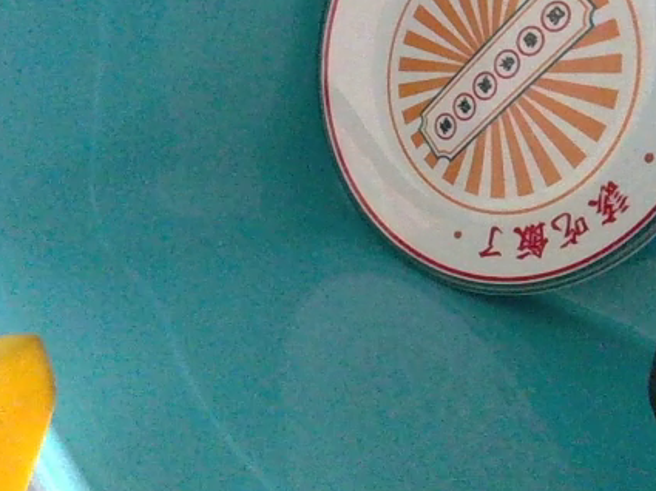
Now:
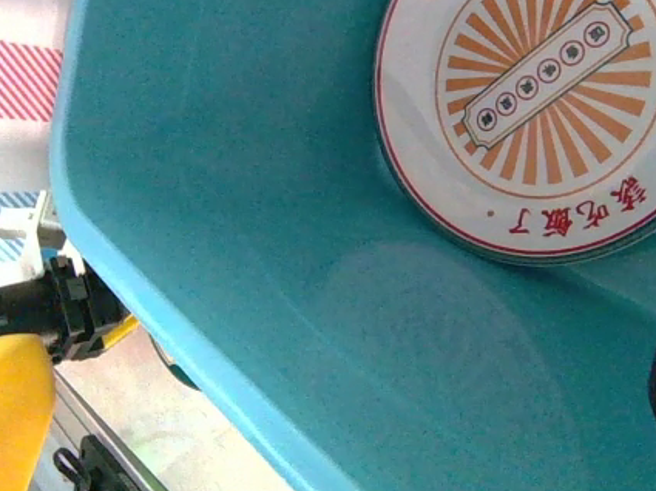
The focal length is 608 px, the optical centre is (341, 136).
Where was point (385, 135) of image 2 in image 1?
[338, 153]
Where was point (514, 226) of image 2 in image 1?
[485, 248]
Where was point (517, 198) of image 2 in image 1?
[486, 215]
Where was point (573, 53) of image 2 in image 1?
[531, 40]
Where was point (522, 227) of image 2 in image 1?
[493, 249]
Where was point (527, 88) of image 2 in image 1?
[485, 87]
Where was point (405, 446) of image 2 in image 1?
out of view
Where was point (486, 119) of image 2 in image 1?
[445, 126]
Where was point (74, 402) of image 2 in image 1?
hidden
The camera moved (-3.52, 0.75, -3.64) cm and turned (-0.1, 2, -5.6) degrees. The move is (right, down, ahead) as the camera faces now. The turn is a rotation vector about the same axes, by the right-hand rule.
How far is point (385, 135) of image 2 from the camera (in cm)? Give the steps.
In image 1: (338, 153)
Lens distortion: small
With the camera's turn undone = (338, 153) rotated by (0.1, -2, 5.6) degrees = (315, 151)
Parallax in x = 315 - 385 = -70 px
Pixels from centre = 315 - 341 = -26 px
Depth = (focal length * move right - pixels from centre * move ahead) / parallax = (608 * (-3.52) - (-26) * (-3.64)) / (-70) = (-2140.16 - 94.64) / (-70) = -2234.8 / (-70) = 31.9 cm
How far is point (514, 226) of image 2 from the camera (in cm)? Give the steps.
In image 1: (485, 248)
Lens distortion: small
With the camera's turn undone = (485, 248) rotated by (0.1, -2, 5.6) degrees = (451, 258)
Parallax in x = 451 - 514 = -63 px
Pixels from centre = 451 - 341 = 110 px
Depth = (focal length * move right - pixels from centre * move ahead) / parallax = (608 * (-3.52) - 110 * (-3.64)) / (-63) = (-2140.16 - (-400.4)) / (-63) = -1739.76 / (-63) = 27.6 cm
